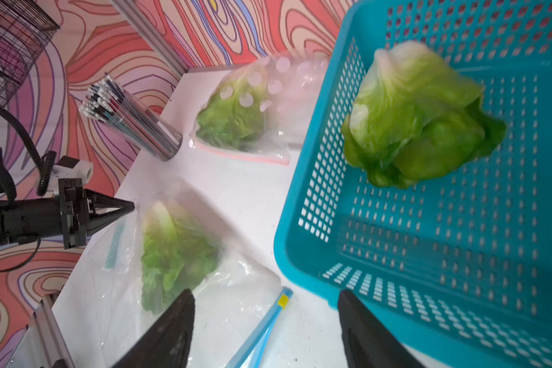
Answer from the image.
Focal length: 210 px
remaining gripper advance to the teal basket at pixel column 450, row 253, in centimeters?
10.6
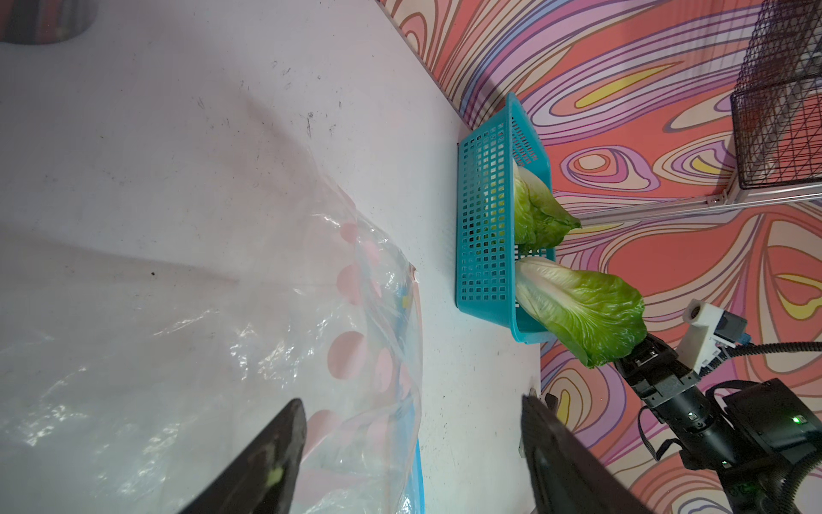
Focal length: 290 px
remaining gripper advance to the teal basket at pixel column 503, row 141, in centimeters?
38.9
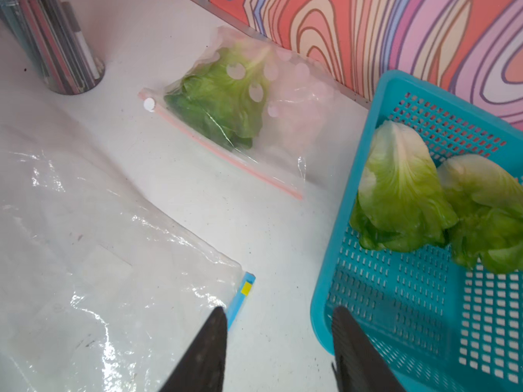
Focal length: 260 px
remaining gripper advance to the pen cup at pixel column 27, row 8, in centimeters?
25.7
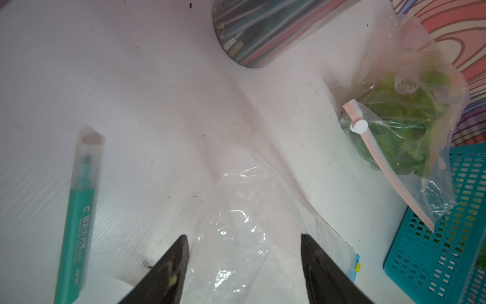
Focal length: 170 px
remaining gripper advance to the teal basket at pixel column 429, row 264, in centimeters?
11.3
